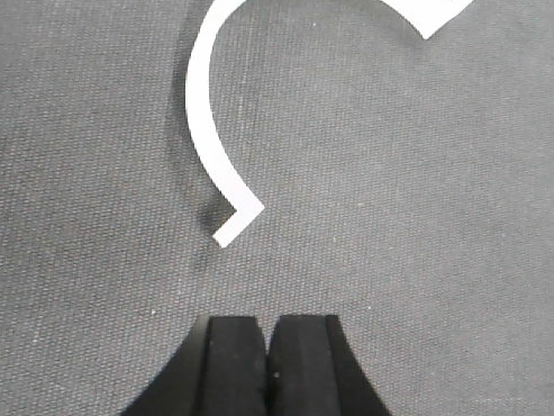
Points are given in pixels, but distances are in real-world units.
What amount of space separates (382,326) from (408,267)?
3.4 centimetres

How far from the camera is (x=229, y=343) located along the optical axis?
0.099m

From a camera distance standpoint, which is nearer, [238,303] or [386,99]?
[238,303]

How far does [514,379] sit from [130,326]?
201 mm

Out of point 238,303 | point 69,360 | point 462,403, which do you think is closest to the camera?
point 69,360

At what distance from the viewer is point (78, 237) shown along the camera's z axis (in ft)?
0.793

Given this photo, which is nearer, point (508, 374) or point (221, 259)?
point (221, 259)

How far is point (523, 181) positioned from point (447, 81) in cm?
7.1

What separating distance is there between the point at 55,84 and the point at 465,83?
0.715ft

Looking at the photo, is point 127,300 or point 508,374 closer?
point 127,300

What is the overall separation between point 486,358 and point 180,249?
170mm

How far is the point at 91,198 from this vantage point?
245 millimetres

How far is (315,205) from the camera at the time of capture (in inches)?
10.89

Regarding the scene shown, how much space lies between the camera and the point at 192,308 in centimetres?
25.0

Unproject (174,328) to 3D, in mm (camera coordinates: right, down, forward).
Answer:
(-46, 54, 248)

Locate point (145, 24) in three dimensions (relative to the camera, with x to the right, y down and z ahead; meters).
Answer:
(-0.063, -0.087, 0.260)

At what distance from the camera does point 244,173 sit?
0.874 feet

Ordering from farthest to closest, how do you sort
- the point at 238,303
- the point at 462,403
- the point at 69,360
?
1. the point at 462,403
2. the point at 238,303
3. the point at 69,360

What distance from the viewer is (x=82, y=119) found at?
0.247m

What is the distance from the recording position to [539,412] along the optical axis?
30.3 centimetres

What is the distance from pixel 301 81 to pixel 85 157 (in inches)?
4.46

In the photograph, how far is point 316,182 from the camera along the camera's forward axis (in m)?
0.279

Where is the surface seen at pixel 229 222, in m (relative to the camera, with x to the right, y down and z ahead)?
(-0.021, 0.006, 0.249)
